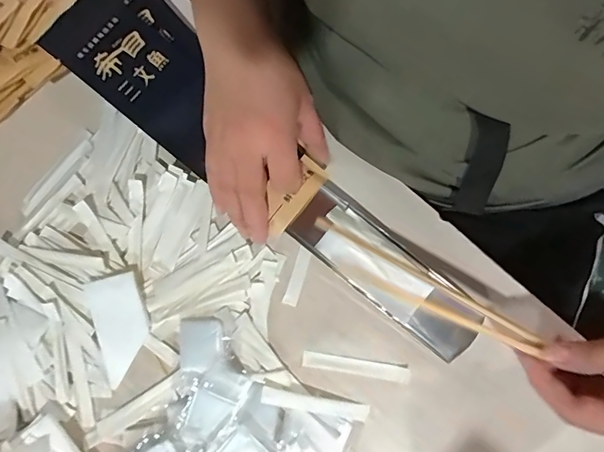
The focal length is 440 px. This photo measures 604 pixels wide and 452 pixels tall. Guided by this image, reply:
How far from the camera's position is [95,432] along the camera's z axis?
382 mm

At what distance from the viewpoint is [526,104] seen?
0.852 feet

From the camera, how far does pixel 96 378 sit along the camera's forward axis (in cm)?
38.8

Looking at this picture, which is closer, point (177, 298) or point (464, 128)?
point (464, 128)

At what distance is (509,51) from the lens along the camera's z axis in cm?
23.0

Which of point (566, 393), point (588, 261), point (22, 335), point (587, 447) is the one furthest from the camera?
point (588, 261)

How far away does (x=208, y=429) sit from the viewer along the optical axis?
35.9cm

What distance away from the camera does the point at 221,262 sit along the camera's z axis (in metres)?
0.386

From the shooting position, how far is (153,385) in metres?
0.385

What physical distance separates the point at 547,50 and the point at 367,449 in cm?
31.9

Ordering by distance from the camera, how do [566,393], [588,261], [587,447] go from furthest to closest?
[588,261], [587,447], [566,393]

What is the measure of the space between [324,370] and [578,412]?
0.186m

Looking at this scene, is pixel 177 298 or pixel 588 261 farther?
pixel 588 261

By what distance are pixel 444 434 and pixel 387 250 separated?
0.160m

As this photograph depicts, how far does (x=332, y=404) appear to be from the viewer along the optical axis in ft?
1.210

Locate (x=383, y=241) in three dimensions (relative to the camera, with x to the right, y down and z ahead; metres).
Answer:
(0.069, 0.013, 0.371)

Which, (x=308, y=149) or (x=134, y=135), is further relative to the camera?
(x=134, y=135)

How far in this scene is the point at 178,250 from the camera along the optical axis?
1.305 feet

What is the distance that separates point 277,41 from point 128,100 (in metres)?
0.144

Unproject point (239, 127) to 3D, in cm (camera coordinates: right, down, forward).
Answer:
(-4.6, -7.3, 32.3)

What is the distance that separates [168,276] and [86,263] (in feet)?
0.235

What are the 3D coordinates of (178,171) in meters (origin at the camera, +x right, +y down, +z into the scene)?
(-0.111, -0.049, 0.394)

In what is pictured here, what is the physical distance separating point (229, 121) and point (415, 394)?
0.269 meters
